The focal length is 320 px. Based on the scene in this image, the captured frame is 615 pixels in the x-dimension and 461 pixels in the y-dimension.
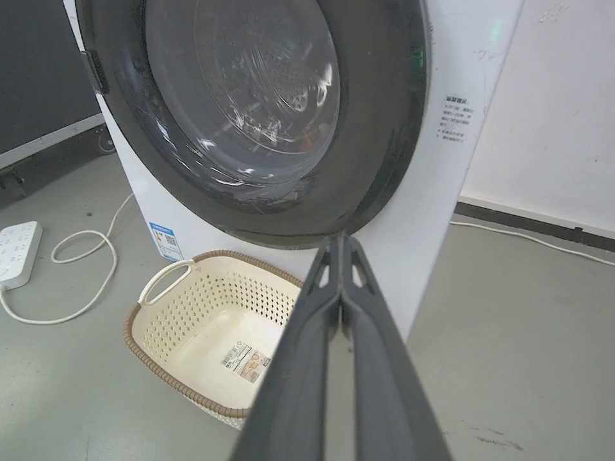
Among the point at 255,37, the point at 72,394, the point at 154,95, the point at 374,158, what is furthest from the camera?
the point at 72,394

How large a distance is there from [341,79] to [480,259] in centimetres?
68.7

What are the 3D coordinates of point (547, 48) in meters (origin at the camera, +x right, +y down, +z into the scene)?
(0.531, -0.404, 0.637)

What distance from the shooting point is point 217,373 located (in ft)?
1.960

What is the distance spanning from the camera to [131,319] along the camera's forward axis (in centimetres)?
51.9

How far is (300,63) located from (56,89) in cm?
103.8

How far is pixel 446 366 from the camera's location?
59.7 cm

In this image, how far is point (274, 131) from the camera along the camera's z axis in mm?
477

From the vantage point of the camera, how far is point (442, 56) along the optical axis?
294 millimetres

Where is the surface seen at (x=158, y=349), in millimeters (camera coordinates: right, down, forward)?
(-265, 212, 580)

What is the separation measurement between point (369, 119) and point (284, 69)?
0.535ft

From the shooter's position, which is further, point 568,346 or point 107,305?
point 107,305

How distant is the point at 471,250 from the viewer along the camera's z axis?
839 mm

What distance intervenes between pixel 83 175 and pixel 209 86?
975 mm

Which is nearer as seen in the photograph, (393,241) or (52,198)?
(393,241)

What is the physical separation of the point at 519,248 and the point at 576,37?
522 mm

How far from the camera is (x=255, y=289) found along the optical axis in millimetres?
651

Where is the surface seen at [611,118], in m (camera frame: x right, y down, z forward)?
(0.700, -0.260, 0.648)

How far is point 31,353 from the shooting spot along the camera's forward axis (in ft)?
2.124

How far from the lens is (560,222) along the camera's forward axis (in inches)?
32.27

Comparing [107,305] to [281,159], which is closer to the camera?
[281,159]

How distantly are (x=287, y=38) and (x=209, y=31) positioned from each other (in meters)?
0.122

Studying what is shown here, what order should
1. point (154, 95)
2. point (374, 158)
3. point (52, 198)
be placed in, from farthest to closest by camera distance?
point (52, 198), point (154, 95), point (374, 158)
